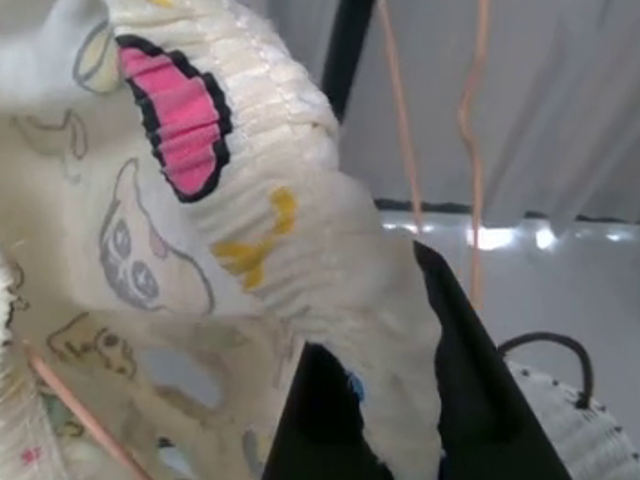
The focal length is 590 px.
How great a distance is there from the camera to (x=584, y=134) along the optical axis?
1321 mm

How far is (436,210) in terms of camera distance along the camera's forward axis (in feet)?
4.913

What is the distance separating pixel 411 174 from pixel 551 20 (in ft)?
1.417

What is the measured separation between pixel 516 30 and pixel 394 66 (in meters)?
0.235

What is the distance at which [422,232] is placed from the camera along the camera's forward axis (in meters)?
1.481

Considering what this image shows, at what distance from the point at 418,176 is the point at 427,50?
33.4cm

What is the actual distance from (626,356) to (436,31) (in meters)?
0.882

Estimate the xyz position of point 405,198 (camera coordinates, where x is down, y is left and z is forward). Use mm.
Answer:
(-102, -208, 1455)

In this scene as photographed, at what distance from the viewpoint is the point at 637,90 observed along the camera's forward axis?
1232 millimetres

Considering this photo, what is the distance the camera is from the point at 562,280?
1483mm

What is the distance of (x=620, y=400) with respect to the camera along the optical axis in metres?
1.301

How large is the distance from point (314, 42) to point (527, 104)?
1.592 feet

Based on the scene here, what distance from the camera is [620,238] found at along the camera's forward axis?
5.268ft

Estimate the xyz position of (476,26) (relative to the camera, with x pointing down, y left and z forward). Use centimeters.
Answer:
(-39.1, -28.7, 110.4)

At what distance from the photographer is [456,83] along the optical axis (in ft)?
3.950

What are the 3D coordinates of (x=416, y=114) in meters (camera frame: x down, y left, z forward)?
(-0.263, -0.201, 1.255)

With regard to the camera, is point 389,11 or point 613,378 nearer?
point 389,11

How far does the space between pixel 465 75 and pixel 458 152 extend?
8.31 inches

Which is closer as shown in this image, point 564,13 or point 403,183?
point 564,13

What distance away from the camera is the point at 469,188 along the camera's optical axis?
144.7cm
